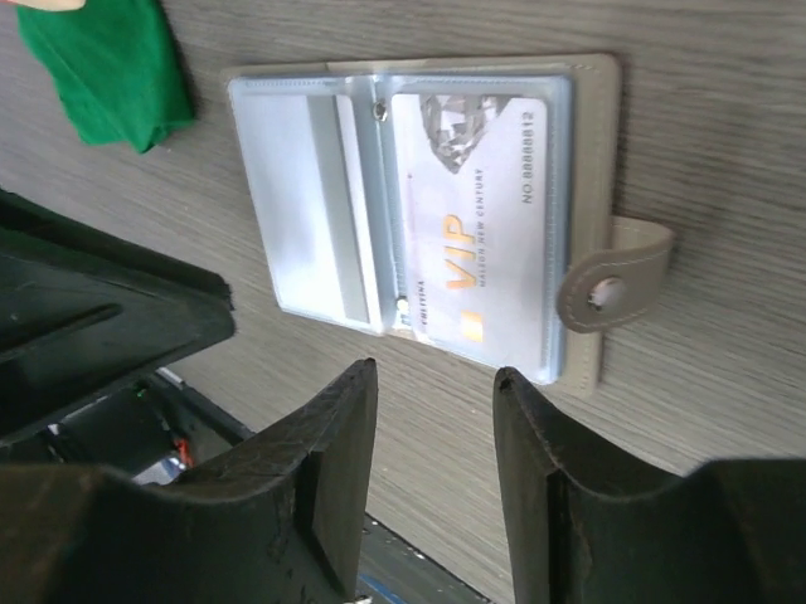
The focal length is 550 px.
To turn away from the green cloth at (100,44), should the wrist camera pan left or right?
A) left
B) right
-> B
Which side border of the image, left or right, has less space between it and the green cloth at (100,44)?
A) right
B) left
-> B
